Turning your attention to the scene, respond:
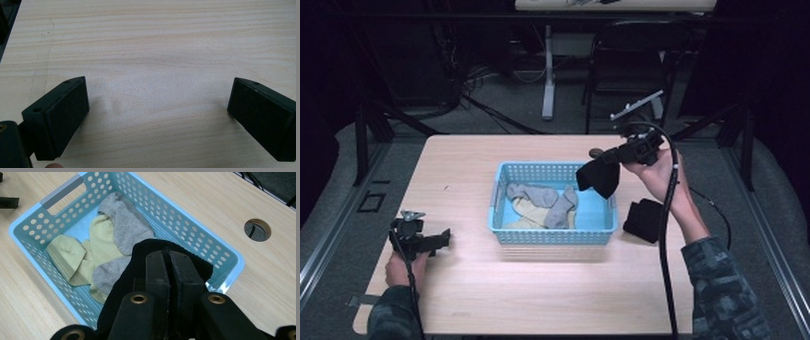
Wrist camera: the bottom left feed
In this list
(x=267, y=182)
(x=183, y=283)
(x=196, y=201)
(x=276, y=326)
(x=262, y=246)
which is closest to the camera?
(x=183, y=283)

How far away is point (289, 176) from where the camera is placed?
3.942ft

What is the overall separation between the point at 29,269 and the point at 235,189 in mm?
432

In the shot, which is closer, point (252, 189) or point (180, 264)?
point (180, 264)

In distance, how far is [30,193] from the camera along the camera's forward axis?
440 millimetres

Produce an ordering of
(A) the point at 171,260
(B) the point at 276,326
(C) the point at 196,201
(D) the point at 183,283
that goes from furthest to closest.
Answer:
(C) the point at 196,201, (B) the point at 276,326, (A) the point at 171,260, (D) the point at 183,283

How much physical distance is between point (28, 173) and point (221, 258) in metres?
0.466

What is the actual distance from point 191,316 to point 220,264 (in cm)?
25.2

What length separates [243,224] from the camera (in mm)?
377

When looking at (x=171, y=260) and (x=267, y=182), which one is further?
(x=267, y=182)

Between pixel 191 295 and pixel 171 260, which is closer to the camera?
pixel 191 295

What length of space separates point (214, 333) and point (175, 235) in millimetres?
305

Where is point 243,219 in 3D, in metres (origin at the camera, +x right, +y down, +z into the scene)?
(0.184, -0.071, 0.381)

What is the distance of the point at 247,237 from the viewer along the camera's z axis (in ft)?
1.202

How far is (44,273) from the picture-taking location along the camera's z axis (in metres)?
0.272

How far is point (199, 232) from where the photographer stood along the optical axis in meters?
0.299

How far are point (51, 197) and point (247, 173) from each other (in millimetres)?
1205

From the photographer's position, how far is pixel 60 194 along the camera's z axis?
0.330 m

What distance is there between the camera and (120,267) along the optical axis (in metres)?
0.335

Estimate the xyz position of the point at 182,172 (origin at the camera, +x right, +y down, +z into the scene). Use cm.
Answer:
(7.6, -18.2, 43.2)

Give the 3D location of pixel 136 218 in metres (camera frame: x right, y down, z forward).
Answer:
(-0.021, -0.072, 0.383)

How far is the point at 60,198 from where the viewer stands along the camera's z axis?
335mm

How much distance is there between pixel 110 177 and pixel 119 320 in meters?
0.366
